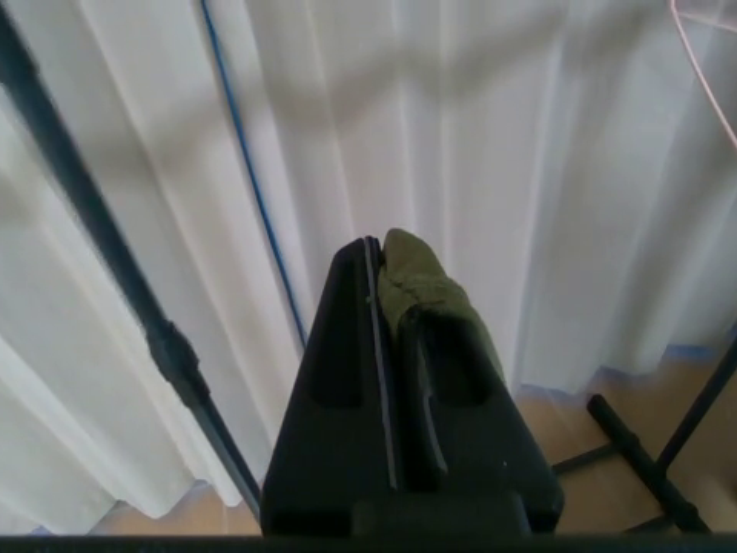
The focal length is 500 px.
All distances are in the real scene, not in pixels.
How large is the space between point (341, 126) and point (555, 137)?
29.8 centimetres

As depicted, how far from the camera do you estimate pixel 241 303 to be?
77.5 cm

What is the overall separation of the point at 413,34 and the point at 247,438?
2.751ft

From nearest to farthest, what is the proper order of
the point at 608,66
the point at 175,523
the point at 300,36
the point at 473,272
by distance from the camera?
the point at 300,36 → the point at 608,66 → the point at 473,272 → the point at 175,523

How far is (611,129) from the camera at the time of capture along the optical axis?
0.76 meters

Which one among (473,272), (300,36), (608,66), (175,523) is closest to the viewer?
(300,36)

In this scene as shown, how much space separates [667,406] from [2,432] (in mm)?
1419

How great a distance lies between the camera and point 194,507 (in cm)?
113.2

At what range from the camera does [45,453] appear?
3.034 feet

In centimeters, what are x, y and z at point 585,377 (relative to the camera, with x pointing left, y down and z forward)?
(-50.6, 23.5, 117.6)

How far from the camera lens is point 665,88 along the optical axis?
2.313 ft

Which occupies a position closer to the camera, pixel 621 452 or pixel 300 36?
pixel 300 36

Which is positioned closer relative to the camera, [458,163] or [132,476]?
[458,163]

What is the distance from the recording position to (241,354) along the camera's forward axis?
2.912 feet

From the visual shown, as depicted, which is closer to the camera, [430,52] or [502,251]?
[430,52]

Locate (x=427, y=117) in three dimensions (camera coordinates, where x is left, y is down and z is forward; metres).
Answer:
(-0.075, -0.204, 0.637)

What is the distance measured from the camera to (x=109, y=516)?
1133mm

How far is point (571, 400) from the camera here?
1.24 meters

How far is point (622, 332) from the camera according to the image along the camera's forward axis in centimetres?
114.5

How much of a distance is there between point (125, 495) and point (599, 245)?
1114 millimetres

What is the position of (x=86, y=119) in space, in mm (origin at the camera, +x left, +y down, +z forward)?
(311, -174, 528)

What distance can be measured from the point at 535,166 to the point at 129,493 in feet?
3.41

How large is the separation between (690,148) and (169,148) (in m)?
0.77
